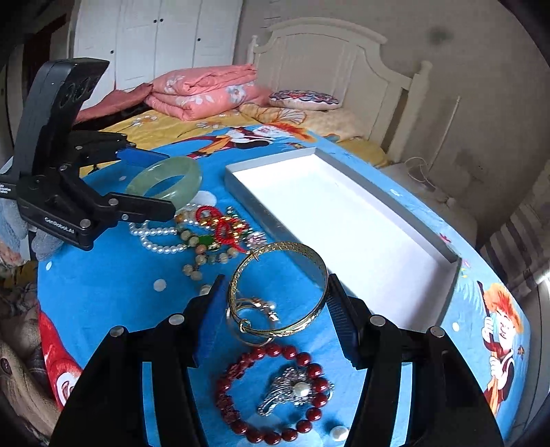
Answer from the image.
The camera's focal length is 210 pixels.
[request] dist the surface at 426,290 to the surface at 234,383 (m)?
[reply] Roughly 0.221m in a straight line.
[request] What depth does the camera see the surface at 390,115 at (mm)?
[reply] About 852mm.
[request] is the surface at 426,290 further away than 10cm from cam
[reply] Yes.
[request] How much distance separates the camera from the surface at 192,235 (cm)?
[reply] That's 20.5cm.
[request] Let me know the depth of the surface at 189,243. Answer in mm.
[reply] About 198mm.
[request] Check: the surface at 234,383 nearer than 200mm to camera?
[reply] Yes.
